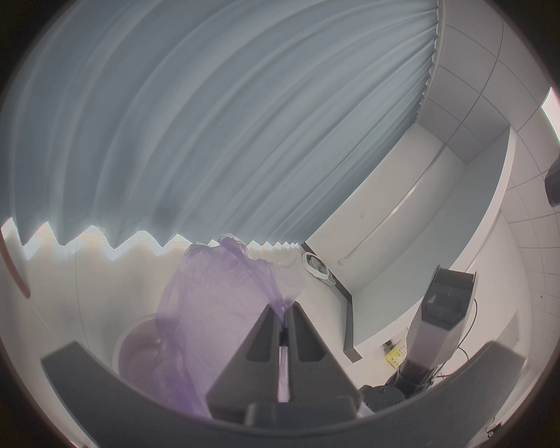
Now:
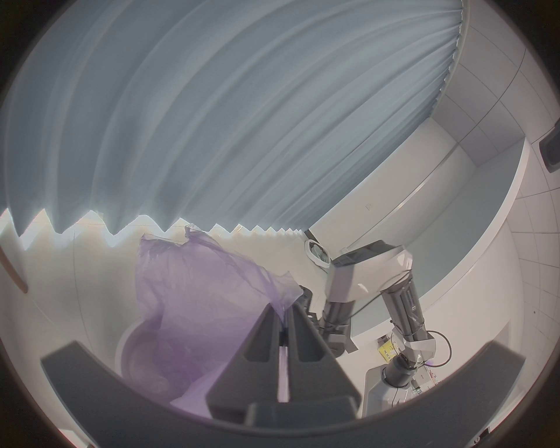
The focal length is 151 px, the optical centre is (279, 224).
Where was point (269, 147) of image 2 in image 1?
[258, 164]
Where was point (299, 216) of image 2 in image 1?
[294, 229]
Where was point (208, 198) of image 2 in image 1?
[203, 215]
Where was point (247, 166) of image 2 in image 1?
[239, 183]
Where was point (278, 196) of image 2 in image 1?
[271, 210]
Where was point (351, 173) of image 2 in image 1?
[341, 183]
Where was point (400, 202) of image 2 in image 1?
[393, 208]
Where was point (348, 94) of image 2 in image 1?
[329, 109]
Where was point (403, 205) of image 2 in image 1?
[396, 210]
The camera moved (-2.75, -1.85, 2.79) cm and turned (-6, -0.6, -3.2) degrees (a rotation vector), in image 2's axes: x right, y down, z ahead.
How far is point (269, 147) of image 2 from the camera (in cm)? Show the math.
In image 1: (258, 164)
Lens distortion: too large to triangulate
Depth by eye ≈ 54.8 cm
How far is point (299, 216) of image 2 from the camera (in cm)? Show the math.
In image 1: (294, 229)
Lens distortion: small
Corrected for the turn = (294, 229) rotated by (6, 0.6, 3.2) degrees = (296, 214)
Disparity in x = 296 - 299 = -3 px, too small to triangulate
Depth by eye ≈ 142.5 cm
